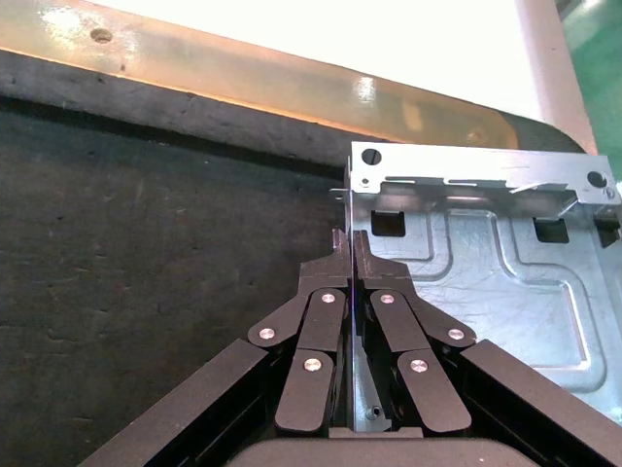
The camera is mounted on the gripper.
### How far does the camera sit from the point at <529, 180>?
Estimated at 16.7 cm.

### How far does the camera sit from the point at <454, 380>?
Estimated at 9.6 cm.

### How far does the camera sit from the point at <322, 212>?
Estimated at 18.2 cm.

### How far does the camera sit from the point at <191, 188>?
Estimated at 16.6 cm.

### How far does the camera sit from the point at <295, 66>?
Estimated at 20.4 cm.

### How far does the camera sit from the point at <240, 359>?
Estimated at 9.0 cm.

